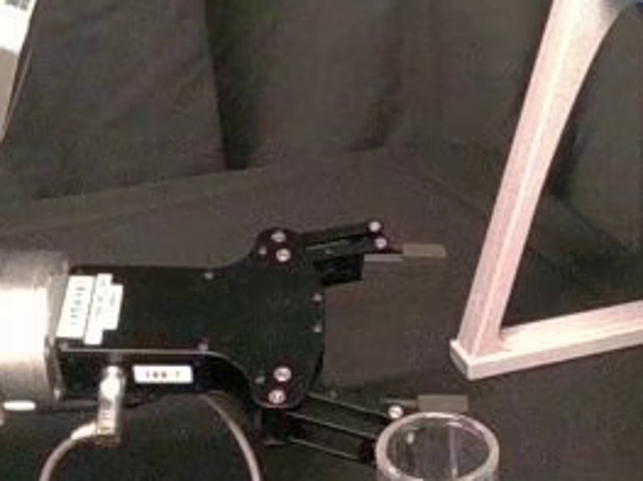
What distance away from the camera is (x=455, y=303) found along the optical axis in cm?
59.3

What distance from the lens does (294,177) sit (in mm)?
793

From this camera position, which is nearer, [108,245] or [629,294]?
[629,294]

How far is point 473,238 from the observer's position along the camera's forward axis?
2.229ft

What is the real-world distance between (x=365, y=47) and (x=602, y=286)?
1.023 ft

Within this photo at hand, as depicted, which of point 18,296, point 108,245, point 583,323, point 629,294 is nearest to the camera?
point 18,296

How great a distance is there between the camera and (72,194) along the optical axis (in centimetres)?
78.6

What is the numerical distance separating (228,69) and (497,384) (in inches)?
15.09

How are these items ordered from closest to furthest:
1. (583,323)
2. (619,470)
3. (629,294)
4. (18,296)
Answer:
(18,296), (619,470), (583,323), (629,294)

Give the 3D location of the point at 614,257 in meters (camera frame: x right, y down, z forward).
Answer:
(0.197, 0.012, 0.640)

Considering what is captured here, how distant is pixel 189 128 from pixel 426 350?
1.073 ft

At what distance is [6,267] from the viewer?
13.86 inches

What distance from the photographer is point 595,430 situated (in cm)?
47.5

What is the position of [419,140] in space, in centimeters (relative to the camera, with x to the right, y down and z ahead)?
(8.7, -8.7, 85.4)

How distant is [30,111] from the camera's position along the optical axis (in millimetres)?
745

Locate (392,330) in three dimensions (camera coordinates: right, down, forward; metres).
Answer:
(0.043, 0.054, 0.572)

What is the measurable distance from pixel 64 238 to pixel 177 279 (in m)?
0.368

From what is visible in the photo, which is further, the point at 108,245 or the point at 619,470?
the point at 108,245

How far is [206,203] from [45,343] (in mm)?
417

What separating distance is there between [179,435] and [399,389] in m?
0.120

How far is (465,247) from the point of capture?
0.664 meters

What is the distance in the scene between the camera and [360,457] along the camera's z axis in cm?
34.6

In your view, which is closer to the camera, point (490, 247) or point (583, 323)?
point (490, 247)
